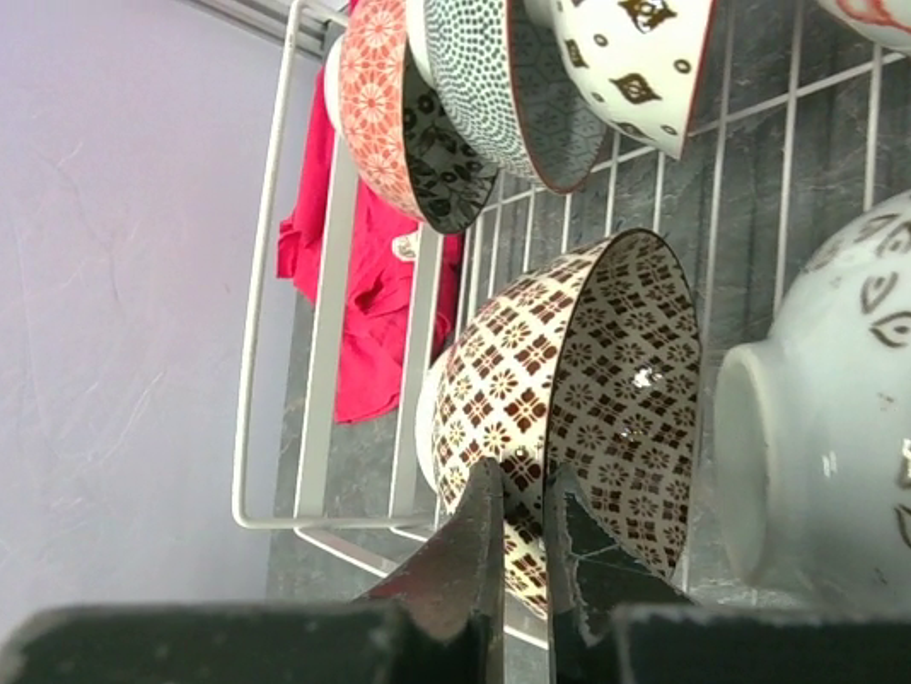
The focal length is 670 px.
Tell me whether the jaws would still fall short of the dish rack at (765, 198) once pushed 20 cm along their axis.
No

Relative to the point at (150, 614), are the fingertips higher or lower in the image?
Higher

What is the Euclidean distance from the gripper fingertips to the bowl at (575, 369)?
7.1 cm

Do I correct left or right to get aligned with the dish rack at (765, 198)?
Right

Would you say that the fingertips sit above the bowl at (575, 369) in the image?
No

